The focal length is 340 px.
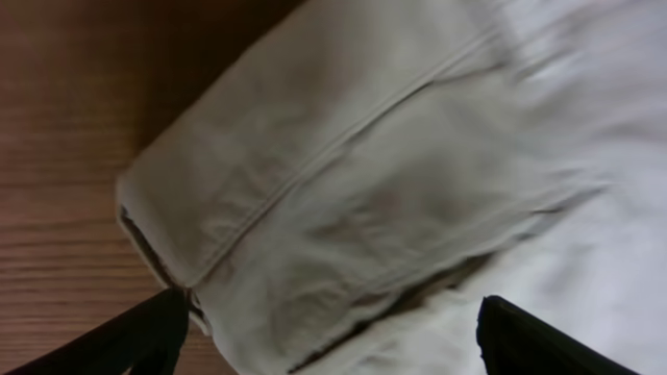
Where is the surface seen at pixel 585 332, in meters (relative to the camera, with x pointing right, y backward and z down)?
(0.117, -0.157, 0.068)

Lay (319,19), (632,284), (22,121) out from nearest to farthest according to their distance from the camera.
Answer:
(319,19)
(22,121)
(632,284)

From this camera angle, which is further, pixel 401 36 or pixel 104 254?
pixel 104 254

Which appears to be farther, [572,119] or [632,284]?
[632,284]

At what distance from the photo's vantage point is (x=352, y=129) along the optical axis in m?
0.114

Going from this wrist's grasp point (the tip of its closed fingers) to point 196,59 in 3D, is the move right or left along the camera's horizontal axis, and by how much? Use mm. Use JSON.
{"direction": "left", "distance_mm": 44}

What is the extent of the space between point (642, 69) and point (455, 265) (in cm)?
9.0

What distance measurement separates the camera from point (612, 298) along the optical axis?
0.148 m

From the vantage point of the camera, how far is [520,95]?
111mm

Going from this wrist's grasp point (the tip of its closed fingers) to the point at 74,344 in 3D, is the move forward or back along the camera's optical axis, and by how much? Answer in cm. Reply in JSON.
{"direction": "back", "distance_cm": 3.3}

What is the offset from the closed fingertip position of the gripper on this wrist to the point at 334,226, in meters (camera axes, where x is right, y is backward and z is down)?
(0.001, -0.034, -0.019)

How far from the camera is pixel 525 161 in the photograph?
0.121 meters

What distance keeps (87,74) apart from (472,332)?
0.185 metres

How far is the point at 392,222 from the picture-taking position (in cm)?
13.0

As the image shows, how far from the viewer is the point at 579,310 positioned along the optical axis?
15.1 centimetres

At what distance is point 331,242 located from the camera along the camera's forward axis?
5.18 inches

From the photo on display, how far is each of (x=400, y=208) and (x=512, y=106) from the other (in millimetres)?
52

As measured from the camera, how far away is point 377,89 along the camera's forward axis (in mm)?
110

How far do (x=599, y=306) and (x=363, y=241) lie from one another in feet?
0.375

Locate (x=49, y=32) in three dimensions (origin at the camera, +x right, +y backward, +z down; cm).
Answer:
(-9.2, -10.9, -5.0)

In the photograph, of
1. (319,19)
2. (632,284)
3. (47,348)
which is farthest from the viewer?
(47,348)

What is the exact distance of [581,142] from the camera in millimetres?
117

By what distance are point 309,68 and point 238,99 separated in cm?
2.5

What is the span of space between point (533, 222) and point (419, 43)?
82 mm

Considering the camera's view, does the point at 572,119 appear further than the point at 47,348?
No

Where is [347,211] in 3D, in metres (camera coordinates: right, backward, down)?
(0.005, -0.128, 0.009)

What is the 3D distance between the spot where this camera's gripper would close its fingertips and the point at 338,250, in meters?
0.039
